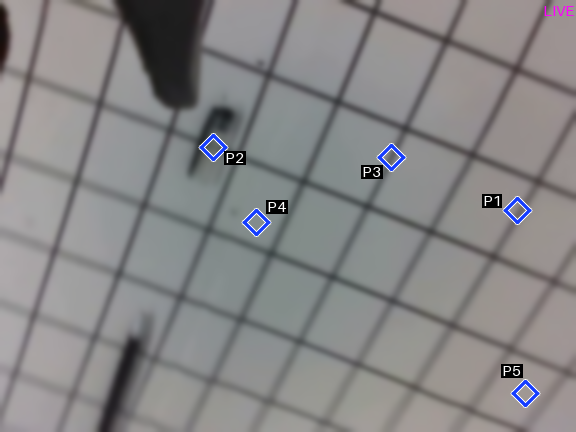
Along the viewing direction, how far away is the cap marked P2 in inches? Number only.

12.8

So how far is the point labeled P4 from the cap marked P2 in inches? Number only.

2.2

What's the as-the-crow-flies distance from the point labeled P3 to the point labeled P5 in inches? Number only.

7.9

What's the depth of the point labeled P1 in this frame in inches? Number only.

13.4

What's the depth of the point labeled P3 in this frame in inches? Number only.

13.0

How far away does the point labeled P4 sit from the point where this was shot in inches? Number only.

13.5

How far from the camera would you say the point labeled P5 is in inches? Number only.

15.2

